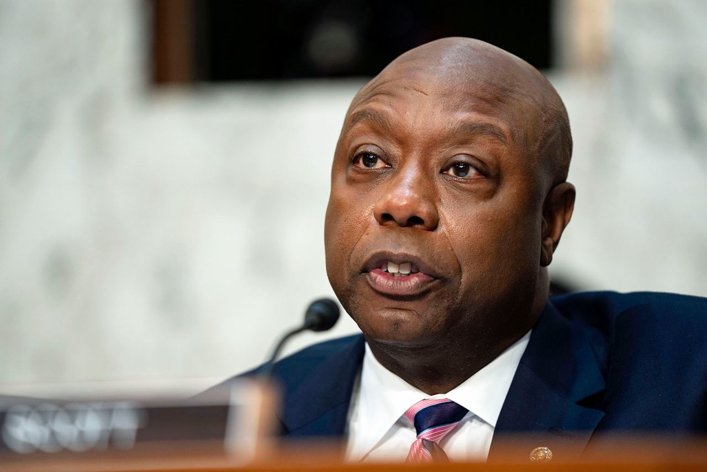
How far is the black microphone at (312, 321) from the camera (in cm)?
179.7
